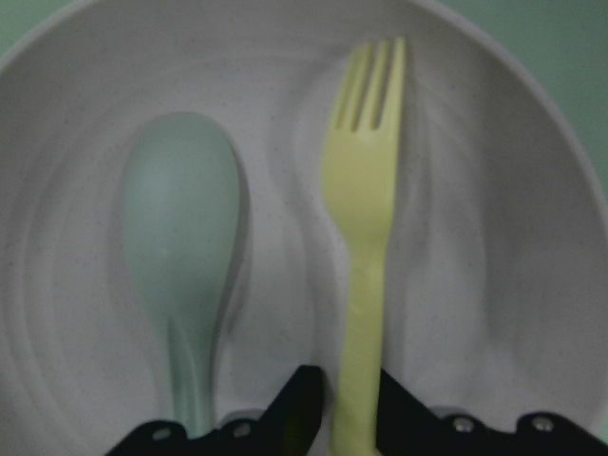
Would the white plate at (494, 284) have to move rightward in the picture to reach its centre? No.
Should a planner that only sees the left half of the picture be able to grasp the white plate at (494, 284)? No.
